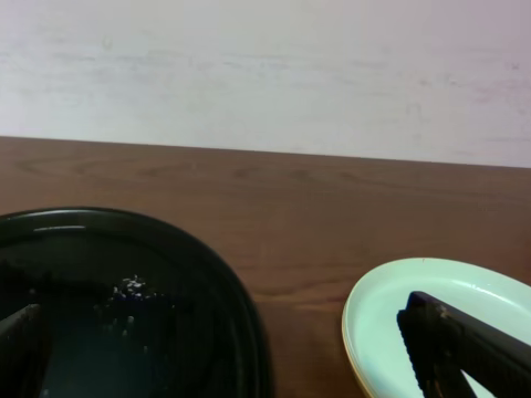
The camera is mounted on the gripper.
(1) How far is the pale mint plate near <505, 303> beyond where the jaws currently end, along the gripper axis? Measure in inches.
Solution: I'd say 6.7 inches.
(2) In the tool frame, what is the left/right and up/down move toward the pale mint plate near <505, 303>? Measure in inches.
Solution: The gripper should go 9.8 inches right and 5.5 inches down.
